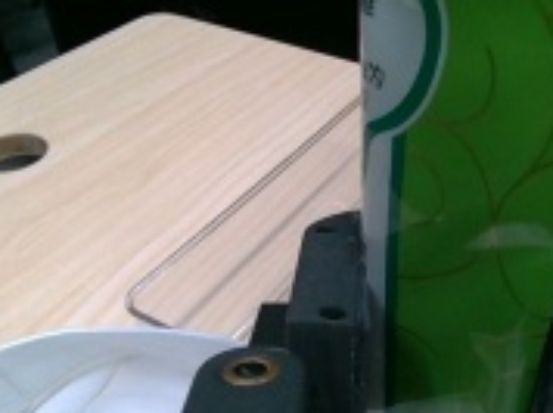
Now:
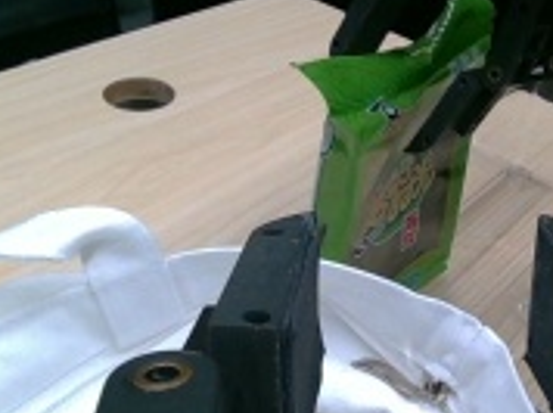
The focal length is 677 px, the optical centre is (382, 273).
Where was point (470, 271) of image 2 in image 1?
hidden
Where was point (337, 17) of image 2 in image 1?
[211, 33]
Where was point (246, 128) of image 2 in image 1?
[125, 170]
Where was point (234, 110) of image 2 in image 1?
[111, 152]
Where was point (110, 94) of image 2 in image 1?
out of view
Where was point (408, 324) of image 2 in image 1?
hidden
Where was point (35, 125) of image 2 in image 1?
out of view
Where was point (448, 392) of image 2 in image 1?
out of view
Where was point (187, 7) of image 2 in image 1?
[90, 34]
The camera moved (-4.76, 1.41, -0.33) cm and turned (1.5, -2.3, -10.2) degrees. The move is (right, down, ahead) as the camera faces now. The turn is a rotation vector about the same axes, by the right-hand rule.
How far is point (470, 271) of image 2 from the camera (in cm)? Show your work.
Same point in image 1: hidden, so can't triangulate
Depth ≈ 38.9 cm
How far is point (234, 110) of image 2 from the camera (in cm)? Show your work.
Same point in image 1: (111, 152)
Lens distortion: small
Without the rotation = (111, 152) rotated by (-1.5, 2.3, 10.2) degrees = (167, 129)
Disparity in x = 167 − 234 = -67 px
Pixels from centre = 167 − 382 = -215 px
Depth = (focal length × move right − pixels from centre × move ahead) ÷ disparity = (677 × (-4.76) − (-215) × (-0.33)) ÷ (-67) = (-3222.52 − 70.95) ÷ (-67) = -3293.47 ÷ (-67) = 49.2 cm
